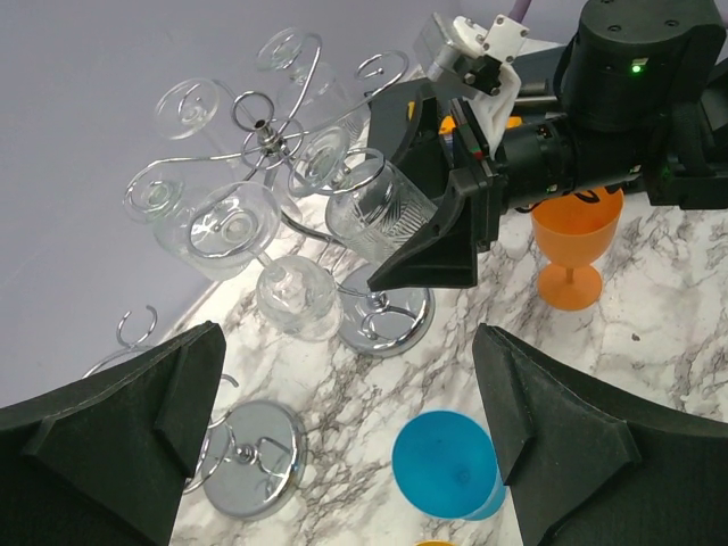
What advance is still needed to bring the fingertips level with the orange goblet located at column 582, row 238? Around 213 mm.
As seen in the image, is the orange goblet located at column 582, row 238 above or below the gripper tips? Above.
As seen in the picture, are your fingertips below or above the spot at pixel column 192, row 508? Above.
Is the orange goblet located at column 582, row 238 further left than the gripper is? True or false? False.
